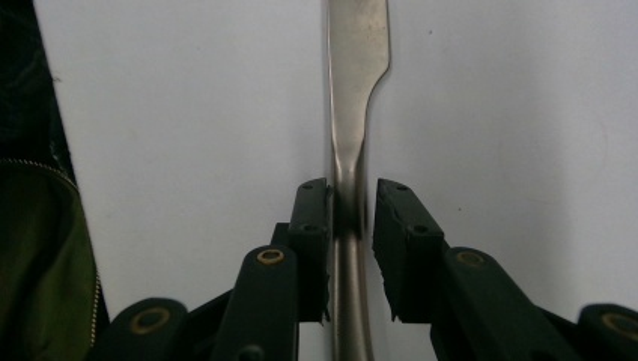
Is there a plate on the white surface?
No, there is no plate in view.
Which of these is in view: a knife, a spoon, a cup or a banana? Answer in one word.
Knife
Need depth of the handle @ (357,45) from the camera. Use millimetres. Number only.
111
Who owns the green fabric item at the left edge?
Can't tell from the photo.
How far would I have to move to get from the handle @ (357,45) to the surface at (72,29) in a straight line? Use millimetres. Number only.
96
